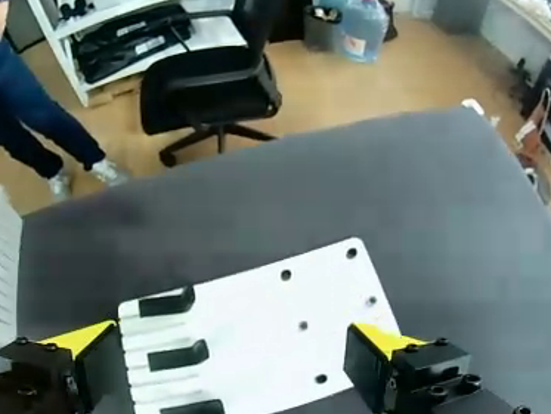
What's the depth of point x=401, y=382 in this frame, in m?
Somewhere near 0.072 m.

What's the depth of point x=226, y=79 in this frame, in m?
Somewhere near 0.858 m.

What's the depth of point x=167, y=324 in this frame, in m?
Somewhere near 0.311 m.

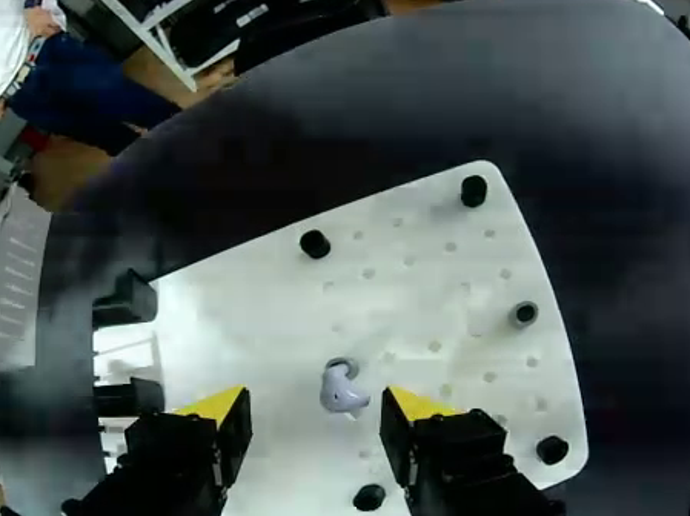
What's the depth of point x=277, y=349 in this frame, in m?
Somewhere near 0.151 m.

What's the depth of point x=229, y=166 in this frame, in m?
Somewhere near 0.213 m.

What's the depth of point x=245, y=92 in this frame, in m?
Somewhere near 0.241 m.

